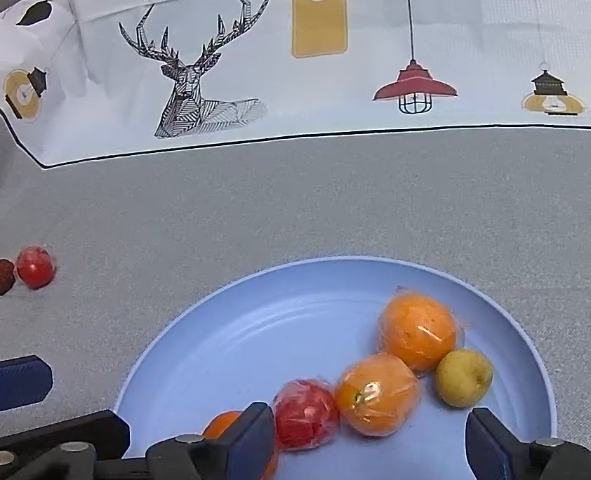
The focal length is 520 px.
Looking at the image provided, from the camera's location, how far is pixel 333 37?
544mm

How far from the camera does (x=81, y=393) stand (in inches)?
11.15

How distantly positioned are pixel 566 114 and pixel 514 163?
106 mm

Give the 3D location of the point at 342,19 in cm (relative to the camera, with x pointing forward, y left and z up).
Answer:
(54.1, -4.5, 24.3)

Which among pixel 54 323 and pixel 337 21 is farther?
pixel 337 21

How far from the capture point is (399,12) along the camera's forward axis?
20.63 inches

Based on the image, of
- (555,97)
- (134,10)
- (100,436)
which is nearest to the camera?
(100,436)

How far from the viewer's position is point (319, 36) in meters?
0.548

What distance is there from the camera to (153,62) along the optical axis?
2.007 ft

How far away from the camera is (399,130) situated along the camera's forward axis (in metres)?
0.471

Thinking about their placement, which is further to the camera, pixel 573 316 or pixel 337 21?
pixel 337 21

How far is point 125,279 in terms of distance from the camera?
0.365 m

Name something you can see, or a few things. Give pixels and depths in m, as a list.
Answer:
- blue plate (264, 329): 0.290 m
- yellow-green fruit (464, 378): 0.217 m
- wrapped red fruit (306, 413): 0.218 m

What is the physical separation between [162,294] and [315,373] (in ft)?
0.434

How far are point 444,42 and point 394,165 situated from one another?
0.620ft

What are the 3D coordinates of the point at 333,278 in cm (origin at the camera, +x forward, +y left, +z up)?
(29.4, -2.1, -2.2)

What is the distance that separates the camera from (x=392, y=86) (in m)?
0.512

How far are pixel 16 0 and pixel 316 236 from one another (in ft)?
2.393
